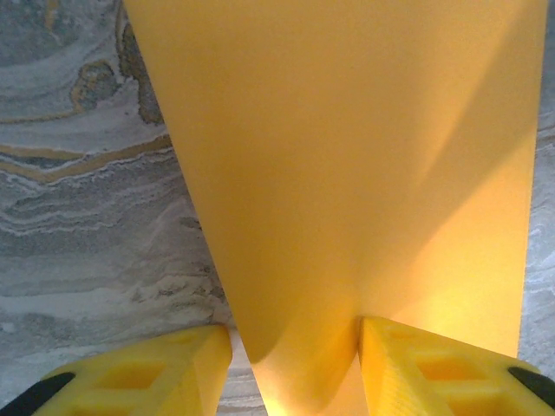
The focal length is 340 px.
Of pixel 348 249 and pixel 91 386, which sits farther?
pixel 348 249

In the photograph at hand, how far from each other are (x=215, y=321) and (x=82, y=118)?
0.185 ft

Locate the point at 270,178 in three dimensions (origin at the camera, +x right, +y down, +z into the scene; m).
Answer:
(-0.003, -0.007, 0.076)

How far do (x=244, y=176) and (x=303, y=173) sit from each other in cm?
1.3

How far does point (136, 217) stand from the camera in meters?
0.07

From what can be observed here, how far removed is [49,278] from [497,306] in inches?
5.09

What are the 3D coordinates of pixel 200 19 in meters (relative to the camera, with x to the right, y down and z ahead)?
(-0.015, -0.035, 0.062)

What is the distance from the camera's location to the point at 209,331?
8.4 cm

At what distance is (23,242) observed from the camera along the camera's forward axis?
2.74 inches

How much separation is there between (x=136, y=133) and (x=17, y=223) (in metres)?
0.03

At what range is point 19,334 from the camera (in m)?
0.08

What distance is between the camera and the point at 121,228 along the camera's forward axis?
0.242 ft

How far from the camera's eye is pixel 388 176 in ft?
0.28

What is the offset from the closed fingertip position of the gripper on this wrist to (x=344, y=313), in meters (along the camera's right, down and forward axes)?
(0.016, -0.006, 0.001)

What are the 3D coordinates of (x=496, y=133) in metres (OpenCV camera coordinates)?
(0.056, -0.020, 0.088)

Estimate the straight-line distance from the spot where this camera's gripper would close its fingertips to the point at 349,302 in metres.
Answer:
0.02

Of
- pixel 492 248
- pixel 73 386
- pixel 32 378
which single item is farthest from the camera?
pixel 492 248

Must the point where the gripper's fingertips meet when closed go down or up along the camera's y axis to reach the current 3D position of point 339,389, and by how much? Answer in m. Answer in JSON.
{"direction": "down", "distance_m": 0.021}

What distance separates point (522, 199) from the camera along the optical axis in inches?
3.89

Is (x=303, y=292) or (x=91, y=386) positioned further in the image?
(x=303, y=292)

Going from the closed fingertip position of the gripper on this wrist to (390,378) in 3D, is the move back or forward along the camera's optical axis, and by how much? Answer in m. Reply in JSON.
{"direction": "back", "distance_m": 0.025}

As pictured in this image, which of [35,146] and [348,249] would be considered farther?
[348,249]

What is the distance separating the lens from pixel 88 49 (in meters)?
0.06

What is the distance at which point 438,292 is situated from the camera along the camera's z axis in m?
0.10

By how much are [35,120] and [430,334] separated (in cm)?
9.2

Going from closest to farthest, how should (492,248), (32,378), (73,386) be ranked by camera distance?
1. (73,386)
2. (32,378)
3. (492,248)
